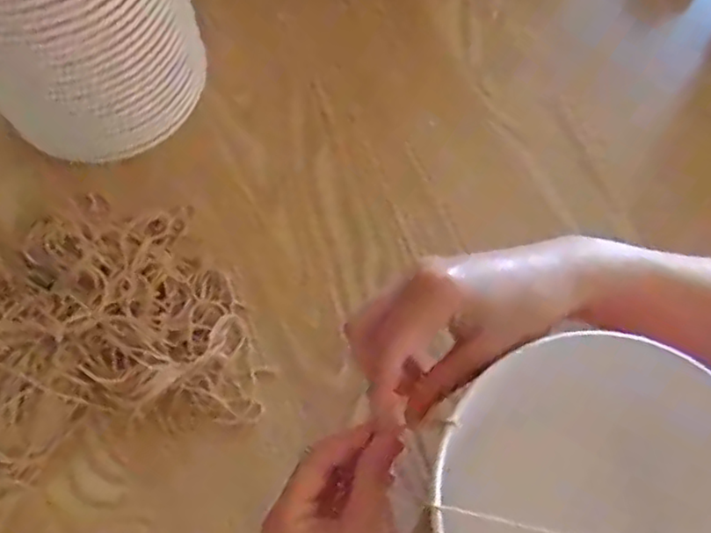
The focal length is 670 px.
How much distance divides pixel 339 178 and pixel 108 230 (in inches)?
6.76

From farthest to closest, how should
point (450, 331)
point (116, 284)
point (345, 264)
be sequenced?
point (345, 264), point (116, 284), point (450, 331)

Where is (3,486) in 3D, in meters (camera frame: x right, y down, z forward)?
(-0.220, 0.138, 0.409)

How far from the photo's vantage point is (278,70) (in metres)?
0.554

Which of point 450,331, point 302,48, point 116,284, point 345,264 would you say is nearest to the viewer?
point 450,331

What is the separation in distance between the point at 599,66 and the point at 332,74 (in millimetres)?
217

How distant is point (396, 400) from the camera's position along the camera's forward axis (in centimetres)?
34.2

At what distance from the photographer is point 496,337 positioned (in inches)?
13.07

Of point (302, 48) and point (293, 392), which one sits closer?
point (293, 392)

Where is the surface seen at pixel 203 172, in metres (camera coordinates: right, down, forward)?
(-0.115, -0.070, 0.513)

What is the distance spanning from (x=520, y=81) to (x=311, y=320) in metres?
0.262

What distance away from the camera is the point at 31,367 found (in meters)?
0.425

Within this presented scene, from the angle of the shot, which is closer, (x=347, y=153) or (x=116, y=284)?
(x=116, y=284)

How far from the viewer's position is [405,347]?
1.105 feet

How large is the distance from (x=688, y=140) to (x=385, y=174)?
248mm

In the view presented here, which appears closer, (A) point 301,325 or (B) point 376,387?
(B) point 376,387

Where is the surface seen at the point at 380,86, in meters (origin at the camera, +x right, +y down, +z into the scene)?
(0.020, -0.142, 0.541)

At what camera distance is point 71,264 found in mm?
447

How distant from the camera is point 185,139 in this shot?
522 millimetres

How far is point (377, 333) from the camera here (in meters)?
0.338

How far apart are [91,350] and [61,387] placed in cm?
3.0

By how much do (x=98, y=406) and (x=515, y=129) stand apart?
373mm

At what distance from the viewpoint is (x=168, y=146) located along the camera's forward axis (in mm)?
518
